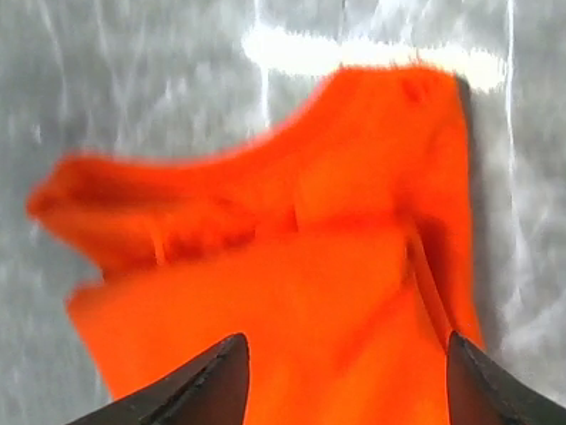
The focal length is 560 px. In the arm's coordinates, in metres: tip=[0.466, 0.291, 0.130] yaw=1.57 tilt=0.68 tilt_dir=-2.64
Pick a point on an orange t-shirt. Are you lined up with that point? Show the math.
Orange t-shirt: pixel (317, 241)
Going straight down, the gripper lands at: (417, 281)
Error right in the image ≈ -0.041 m
Error up in the image ≈ 0.012 m
Image right, in the arm's axes = (cos(yaw), sin(yaw)) = (cos(1.57), sin(1.57)) = (0.001, 1.000)
Image up, in the arm's axes = (-sin(yaw), cos(yaw)) = (-1.000, 0.001)
Move = error right * image right + error up * image up = -0.041 * (0.001, 1.000) + 0.012 * (-1.000, 0.001) = (-0.012, -0.041) m
New position = tip + move = (0.466, 0.291) + (-0.012, -0.041) = (0.454, 0.250) m
Length of the move = sqrt((-0.012)^2 + (-0.041)^2) = 0.043 m
Lined up (within 0.02 m)? 0.043 >= 0.02, so no
